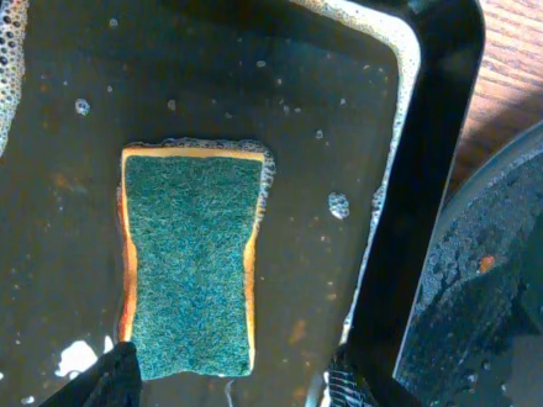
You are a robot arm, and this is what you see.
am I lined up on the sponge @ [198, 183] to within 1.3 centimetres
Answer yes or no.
No.
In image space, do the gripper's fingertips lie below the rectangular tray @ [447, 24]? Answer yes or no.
Yes.
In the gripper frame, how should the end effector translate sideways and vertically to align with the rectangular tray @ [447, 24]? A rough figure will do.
Right: 9 centimetres and up: 7 centimetres.
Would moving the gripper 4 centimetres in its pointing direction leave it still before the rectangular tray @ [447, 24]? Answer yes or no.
Yes.
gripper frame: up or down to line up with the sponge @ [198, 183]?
Up.
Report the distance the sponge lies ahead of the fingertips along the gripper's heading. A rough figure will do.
7 centimetres.
